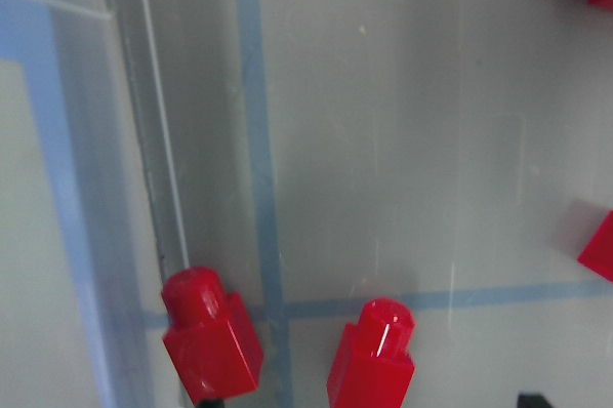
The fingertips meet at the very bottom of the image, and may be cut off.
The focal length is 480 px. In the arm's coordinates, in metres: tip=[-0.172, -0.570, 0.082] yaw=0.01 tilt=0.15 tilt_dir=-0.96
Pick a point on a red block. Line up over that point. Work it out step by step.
Red block: pixel (372, 371)
Where the gripper would land: (341, 307)
Gap right in the picture ≈ 0.010 m
Gap up in the picture ≈ -0.016 m
Picture right, in the arm's axes = (cos(yaw), sin(yaw)) = (cos(0.01), sin(0.01)) = (1.000, 0.010)
Picture up, in the arm's axes = (-sin(yaw), cos(yaw)) = (-0.010, 1.000)
Move = gap right × picture right + gap up × picture up = 0.010 × (1.000, 0.010) + (-0.016) × (-0.010, 1.000) = (0.010, -0.016) m
Target = tip + move = (-0.172, -0.570) + (0.010, -0.016) = (-0.162, -0.586) m
Length of the move = √(0.010² + (-0.016)²) = 0.019 m
Lined up to begin with (within 0.02 m)? 0.019 < 0.02, so yes
